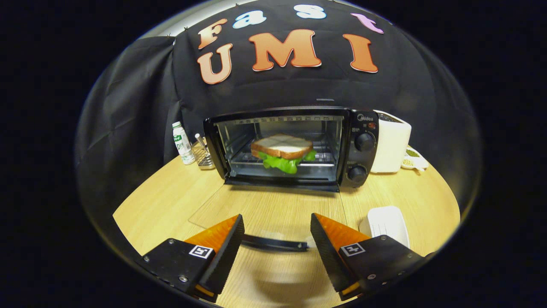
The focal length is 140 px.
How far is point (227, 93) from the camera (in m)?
0.656
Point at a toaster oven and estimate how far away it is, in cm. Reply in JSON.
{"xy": [340, 128], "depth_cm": 21.0}
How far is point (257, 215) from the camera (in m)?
0.241
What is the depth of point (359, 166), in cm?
22.3
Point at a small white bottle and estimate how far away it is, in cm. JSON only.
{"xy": [183, 144], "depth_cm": 41.9}
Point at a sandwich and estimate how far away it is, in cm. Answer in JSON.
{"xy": [282, 150], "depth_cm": 24.9}
